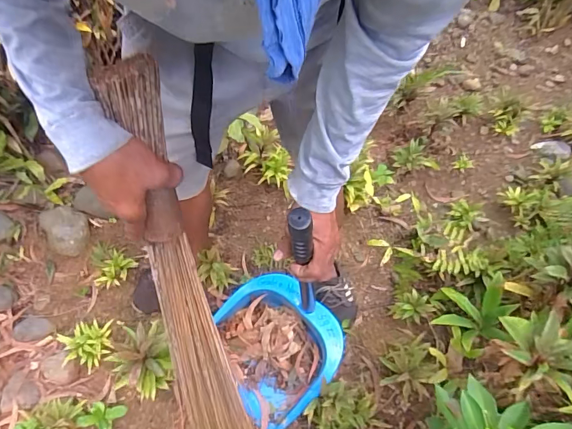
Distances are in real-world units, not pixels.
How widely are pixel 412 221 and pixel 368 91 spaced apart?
87.6 centimetres

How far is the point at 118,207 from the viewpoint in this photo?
0.415 meters

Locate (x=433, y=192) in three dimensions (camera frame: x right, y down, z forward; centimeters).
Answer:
(45.1, -6.8, 129.9)

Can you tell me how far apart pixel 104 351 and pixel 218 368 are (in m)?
0.516

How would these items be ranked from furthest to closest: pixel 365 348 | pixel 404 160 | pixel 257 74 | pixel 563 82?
pixel 563 82
pixel 404 160
pixel 365 348
pixel 257 74

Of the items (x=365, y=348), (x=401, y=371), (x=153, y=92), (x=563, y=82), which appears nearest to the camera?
(x=153, y=92)

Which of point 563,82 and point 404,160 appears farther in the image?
point 563,82

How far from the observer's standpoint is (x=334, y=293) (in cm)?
106.8

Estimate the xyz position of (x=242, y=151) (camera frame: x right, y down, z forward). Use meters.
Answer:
(-0.142, -0.203, 1.360)

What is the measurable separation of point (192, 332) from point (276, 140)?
0.796m

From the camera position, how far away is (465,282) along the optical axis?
1.062 metres

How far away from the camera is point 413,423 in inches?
37.95

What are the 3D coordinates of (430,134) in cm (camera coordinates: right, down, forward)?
(45.2, -25.1, 134.1)

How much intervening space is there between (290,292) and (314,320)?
8.4 centimetres

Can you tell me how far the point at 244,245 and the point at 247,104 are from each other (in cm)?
64.3

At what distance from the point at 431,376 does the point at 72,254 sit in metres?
0.952

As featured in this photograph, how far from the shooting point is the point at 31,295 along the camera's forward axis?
1094 millimetres

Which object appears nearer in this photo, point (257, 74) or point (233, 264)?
point (257, 74)

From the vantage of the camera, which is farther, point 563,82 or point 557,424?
point 563,82

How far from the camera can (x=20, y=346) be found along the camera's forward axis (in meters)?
1.016

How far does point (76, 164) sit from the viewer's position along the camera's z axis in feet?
1.280

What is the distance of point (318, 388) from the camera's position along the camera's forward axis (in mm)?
914

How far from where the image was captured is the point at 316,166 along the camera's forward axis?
532mm
